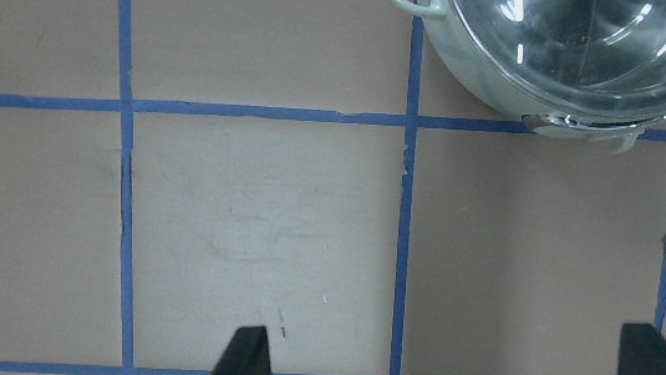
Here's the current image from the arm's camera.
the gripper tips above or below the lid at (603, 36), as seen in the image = below
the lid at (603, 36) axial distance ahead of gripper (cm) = 31.4
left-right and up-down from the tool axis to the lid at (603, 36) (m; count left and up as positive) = [-0.135, 0.101]
